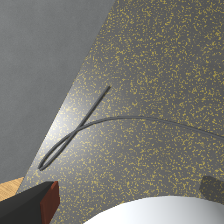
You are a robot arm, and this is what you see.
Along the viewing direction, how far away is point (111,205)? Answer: 222 mm
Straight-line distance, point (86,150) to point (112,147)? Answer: 32 mm
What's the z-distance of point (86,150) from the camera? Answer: 236 mm
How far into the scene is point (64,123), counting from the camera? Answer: 247 mm
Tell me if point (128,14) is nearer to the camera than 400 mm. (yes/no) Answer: yes
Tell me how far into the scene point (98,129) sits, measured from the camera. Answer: 235 mm
